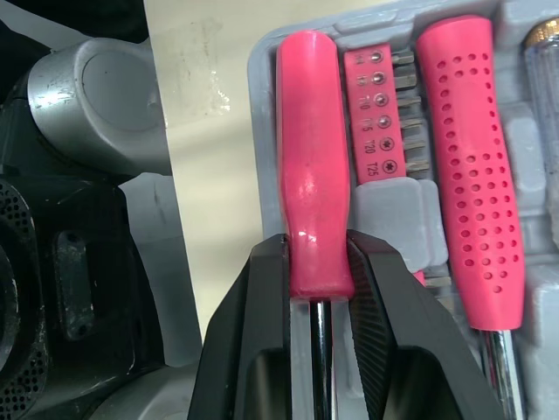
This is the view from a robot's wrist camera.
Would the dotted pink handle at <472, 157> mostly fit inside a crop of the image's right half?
Yes.
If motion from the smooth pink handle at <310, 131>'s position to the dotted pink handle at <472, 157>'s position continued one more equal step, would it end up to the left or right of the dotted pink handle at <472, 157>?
Right.
